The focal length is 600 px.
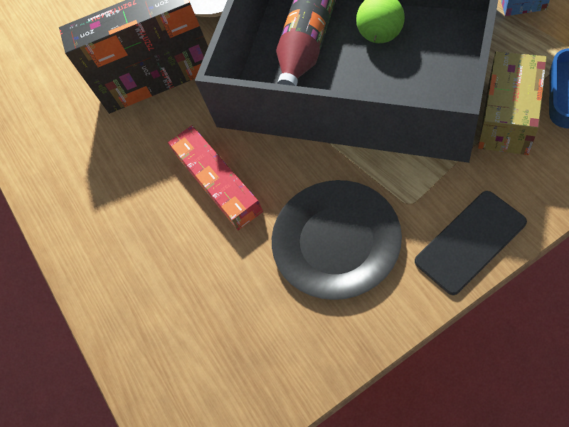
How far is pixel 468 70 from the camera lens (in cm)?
94.0

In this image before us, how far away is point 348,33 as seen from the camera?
1.014m

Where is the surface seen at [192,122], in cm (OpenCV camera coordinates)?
(-15.3, -15.2, 99.4)

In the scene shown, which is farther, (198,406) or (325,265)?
(325,265)

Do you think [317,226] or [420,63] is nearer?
[317,226]

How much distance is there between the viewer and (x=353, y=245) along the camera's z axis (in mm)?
844

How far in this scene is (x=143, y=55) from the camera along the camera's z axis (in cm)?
95.2

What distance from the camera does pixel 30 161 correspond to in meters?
1.015

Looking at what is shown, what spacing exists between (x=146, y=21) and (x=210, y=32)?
0.196 metres

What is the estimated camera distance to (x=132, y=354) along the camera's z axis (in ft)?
2.729

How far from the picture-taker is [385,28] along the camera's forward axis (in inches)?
36.98

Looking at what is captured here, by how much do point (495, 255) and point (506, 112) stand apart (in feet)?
0.643

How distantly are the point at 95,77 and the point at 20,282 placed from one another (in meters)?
1.155

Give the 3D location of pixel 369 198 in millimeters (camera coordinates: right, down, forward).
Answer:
(122, -21, 863)

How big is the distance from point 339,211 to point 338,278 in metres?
0.105

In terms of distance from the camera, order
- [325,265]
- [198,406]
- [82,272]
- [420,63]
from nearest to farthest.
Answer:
1. [198,406]
2. [325,265]
3. [82,272]
4. [420,63]

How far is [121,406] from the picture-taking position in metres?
0.802

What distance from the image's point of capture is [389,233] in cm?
83.4

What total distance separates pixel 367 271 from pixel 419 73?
0.346 m

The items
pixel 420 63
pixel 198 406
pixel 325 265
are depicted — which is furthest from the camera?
pixel 420 63

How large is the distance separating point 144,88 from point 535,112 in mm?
614

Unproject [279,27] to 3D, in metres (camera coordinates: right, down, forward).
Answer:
(-0.008, -0.325, 1.047)
